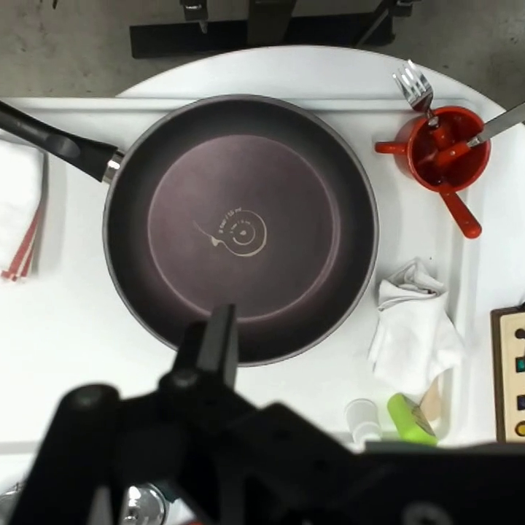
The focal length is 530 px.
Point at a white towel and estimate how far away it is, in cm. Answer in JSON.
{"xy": [413, 339], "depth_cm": 64.4}
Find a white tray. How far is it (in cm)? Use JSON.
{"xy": [60, 335], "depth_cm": 67.6}
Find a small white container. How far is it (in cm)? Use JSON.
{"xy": [362, 419], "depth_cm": 68.0}
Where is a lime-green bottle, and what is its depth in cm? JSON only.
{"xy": [411, 419], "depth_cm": 65.6}
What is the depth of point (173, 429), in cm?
11.0
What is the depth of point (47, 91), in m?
1.330
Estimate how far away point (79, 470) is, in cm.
8.7
